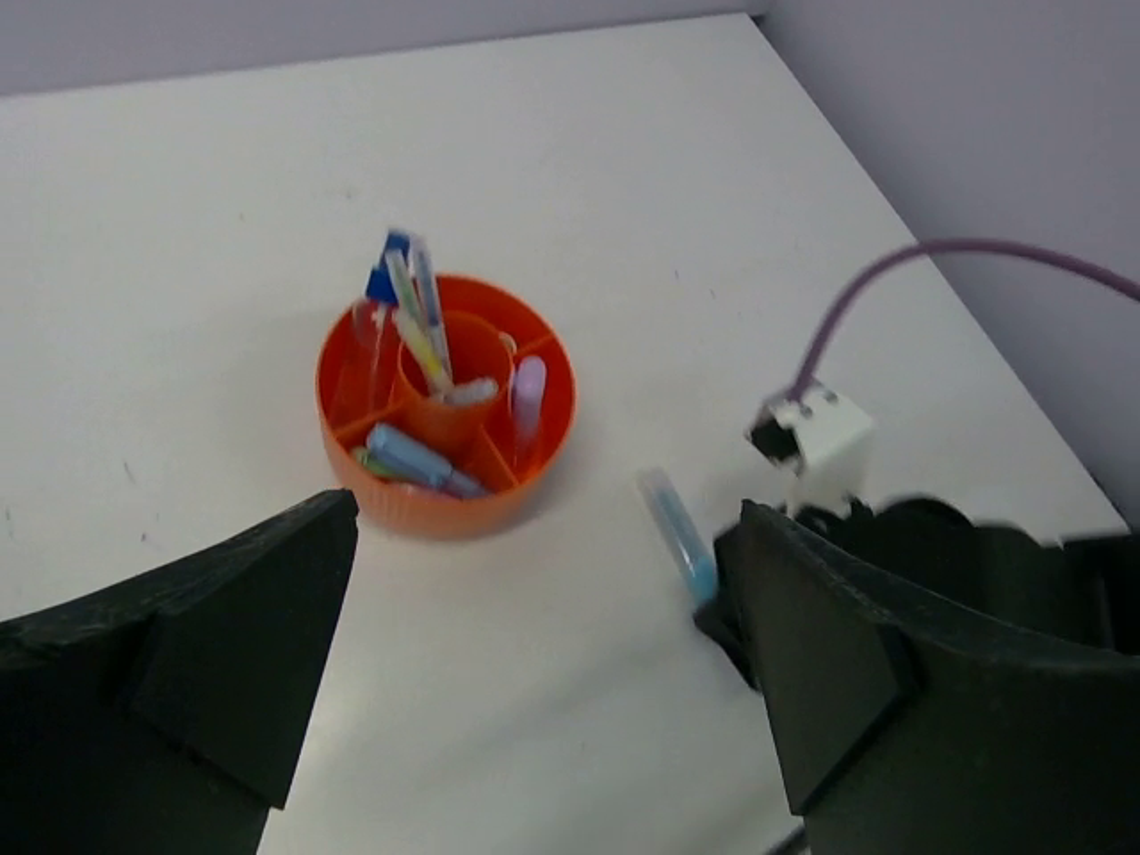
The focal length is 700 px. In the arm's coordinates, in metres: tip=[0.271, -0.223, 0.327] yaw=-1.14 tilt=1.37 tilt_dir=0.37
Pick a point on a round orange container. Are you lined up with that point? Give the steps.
Round orange container: at (358, 378)
Spot straight below the gripper: (412, 692)
Offset right in the picture ≈ -0.055 m
Offset up in the picture ≈ 0.165 m
Picture right, in the arm's axes = (cos(yaw), sin(yaw)) = (cos(-1.14), sin(-1.14)) = (0.418, -0.909)
Picture up, in the arm's axes = (-sin(yaw), cos(yaw)) = (0.909, 0.418)
Move = offset right × picture right + offset up × picture up = -0.055 × (0.418, -0.909) + 0.165 × (0.909, 0.418) = (0.127, 0.119) m
Target = tip + move = (0.271, -0.223) + (0.127, 0.119) = (0.398, -0.104) m
Length of the move = √(0.127² + 0.119²) = 0.174 m
Lined up (within 0.02 m)? 0.174 ≥ 0.02, so no
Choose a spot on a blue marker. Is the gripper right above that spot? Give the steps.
Blue marker: at (394, 449)
Spot straight below the gripper: (412, 692)
Offset right in the picture ≈ -0.030 m
Offset up in the picture ≈ 0.112 m
Picture right, in the arm's axes = (cos(yaw), sin(yaw)) = (cos(-1.14), sin(-1.14)) = (0.418, -0.909)
Picture up, in the arm's axes = (-sin(yaw), cos(yaw)) = (0.909, 0.418)
Move = offset right × picture right + offset up × picture up = -0.030 × (0.418, -0.909) + 0.112 × (0.909, 0.418) = (0.089, 0.074) m
Target = tip + move = (0.271, -0.223) + (0.089, 0.074) = (0.360, -0.149) m
Length of the move = √(0.089² + 0.074²) = 0.116 m
Lined up (within 0.02 m)? 0.116 ≥ 0.02, so no
